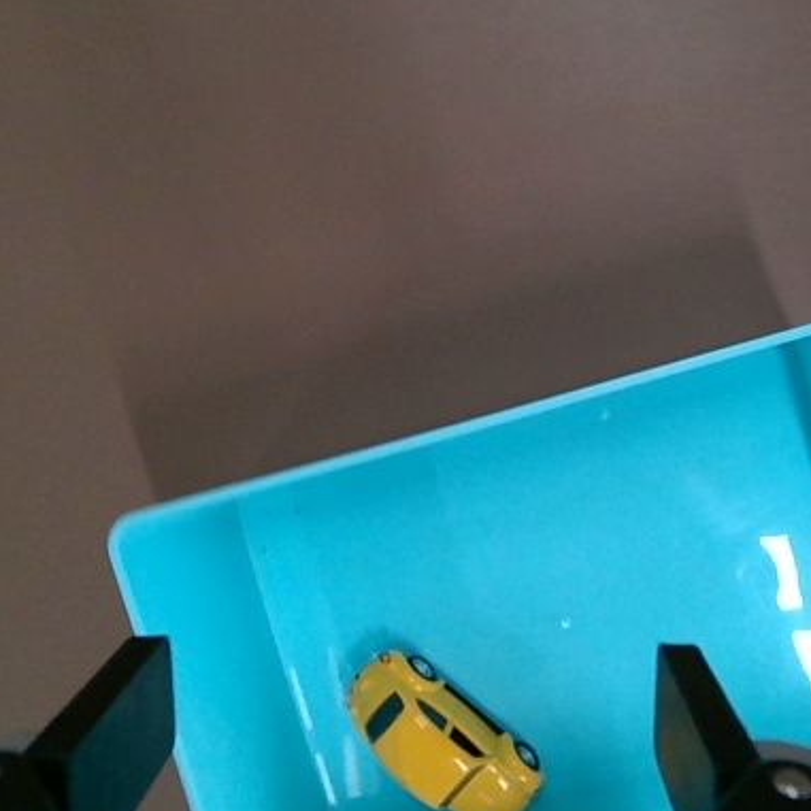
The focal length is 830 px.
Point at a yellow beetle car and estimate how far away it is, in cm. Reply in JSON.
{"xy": [443, 743], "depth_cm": 39.6}
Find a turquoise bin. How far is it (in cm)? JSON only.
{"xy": [641, 528], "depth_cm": 41.9}
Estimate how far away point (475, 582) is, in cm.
43.0
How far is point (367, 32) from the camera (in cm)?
41.8
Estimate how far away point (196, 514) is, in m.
0.411
